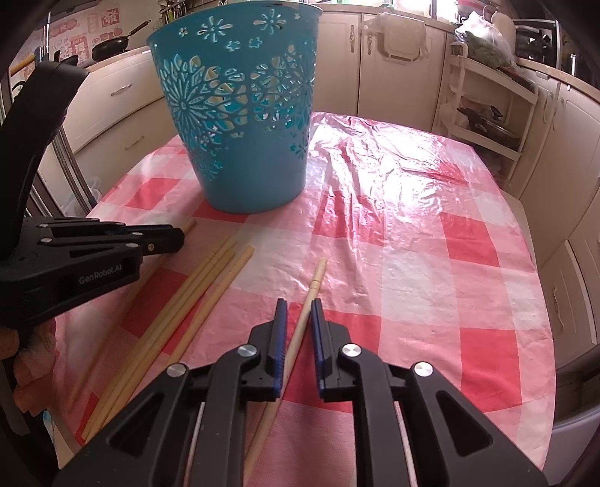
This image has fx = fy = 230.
the separate chopstick @ (316, 277) further than 30 cm from cam
(Y/N) Answer: N
what is distance of the loose chopsticks @ (210, 277) to the camera Answer: Approximately 14.6 cm
Quick one: depth of the tablecloth @ (431, 232)? Answer: Approximately 16.5 cm
If you measured from the camera, how much farther would the spot at (252, 196) be than the spot at (231, 75)? Answer: Approximately 7.8 cm
